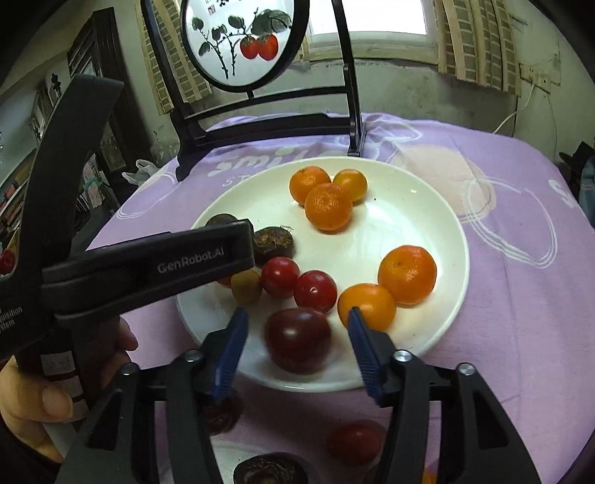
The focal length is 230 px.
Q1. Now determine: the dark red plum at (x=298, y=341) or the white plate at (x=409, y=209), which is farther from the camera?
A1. the white plate

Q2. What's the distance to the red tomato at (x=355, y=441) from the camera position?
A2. approx. 9.1 cm

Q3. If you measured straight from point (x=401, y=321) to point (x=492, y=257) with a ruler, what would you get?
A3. approx. 12.2 cm

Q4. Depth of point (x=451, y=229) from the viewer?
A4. approx. 16.5 cm

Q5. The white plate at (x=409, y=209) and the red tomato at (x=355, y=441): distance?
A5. approx. 20.9 cm

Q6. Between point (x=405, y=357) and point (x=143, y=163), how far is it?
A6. approx. 129.5 cm

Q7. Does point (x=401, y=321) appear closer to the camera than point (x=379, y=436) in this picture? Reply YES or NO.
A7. NO

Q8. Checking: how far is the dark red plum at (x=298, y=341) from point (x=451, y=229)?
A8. approx. 15.5 cm

